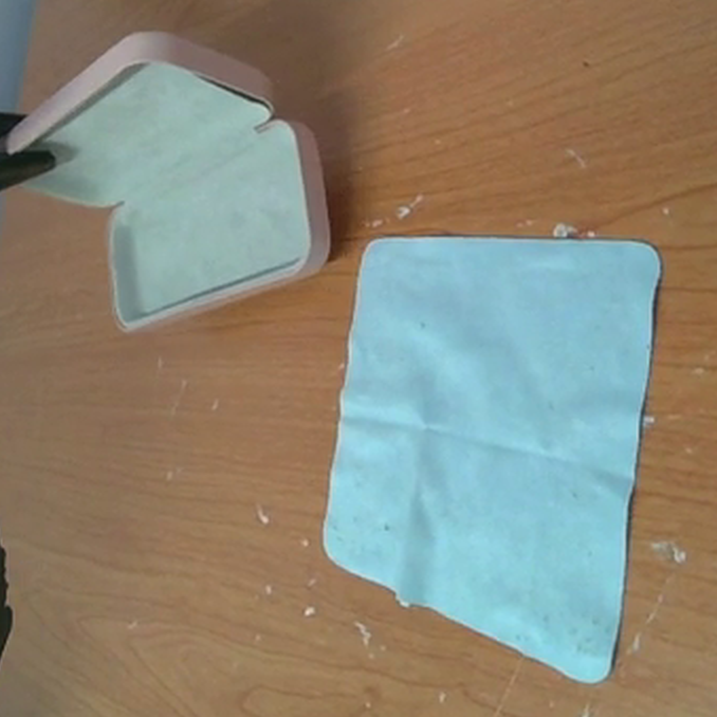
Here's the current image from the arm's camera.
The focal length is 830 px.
| the pink case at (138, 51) lateral side relative to the gripper | left |
| gripper lateral delta to the light blue cloth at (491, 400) (m; count right as positive) | 0.030 |
| the light blue cloth approach-axis distance ahead of gripper (m) | 0.161 |
